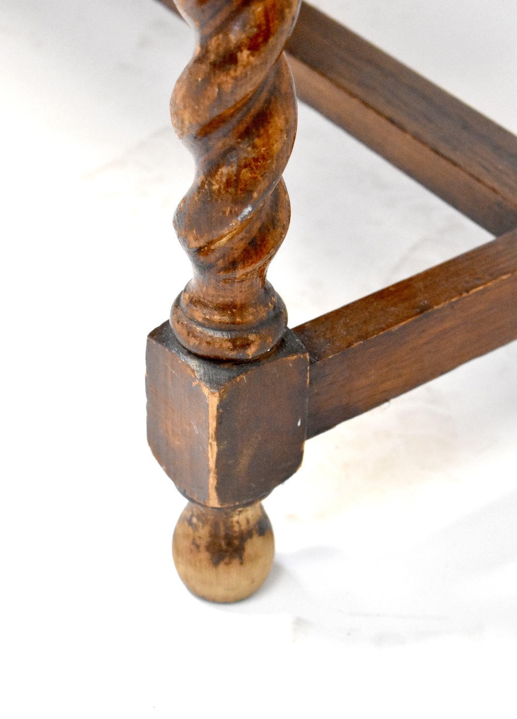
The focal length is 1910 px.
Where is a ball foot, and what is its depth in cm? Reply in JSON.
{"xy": [223, 551], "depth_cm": 69.1}
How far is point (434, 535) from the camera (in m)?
0.74
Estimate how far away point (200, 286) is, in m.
0.63
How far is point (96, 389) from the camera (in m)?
0.80
